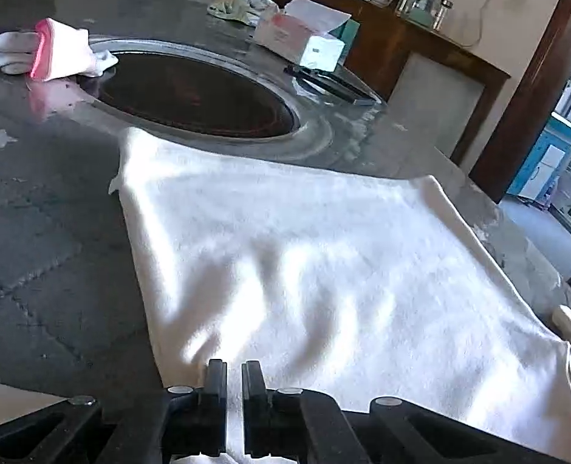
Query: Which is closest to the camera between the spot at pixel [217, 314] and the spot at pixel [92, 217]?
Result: The spot at pixel [217, 314]
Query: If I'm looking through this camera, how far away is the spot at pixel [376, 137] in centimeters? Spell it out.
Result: Fifty-one centimetres
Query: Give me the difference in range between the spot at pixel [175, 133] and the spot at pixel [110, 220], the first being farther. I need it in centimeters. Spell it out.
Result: Eleven centimetres
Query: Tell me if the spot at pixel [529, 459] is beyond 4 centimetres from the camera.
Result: Yes
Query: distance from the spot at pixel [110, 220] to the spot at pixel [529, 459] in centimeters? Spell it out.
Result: Twenty-two centimetres
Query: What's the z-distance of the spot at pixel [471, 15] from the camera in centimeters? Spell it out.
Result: Two hundred sixteen centimetres
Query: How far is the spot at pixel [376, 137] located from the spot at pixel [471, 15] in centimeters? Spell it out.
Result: Two hundred twenty centimetres
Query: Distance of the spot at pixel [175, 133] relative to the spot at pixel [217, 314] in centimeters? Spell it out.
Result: Twenty centimetres
